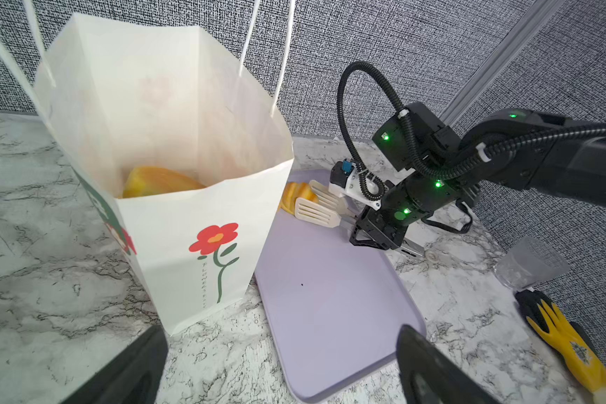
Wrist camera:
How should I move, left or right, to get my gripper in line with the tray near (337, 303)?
right

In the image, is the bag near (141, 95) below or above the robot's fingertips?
above

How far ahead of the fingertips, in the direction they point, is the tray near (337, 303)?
215 mm

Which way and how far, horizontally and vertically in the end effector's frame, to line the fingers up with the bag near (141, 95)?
left 152 mm; up 70 mm

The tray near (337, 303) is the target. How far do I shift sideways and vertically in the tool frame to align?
right 102 mm; down 227 mm

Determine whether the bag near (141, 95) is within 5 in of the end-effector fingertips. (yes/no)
no

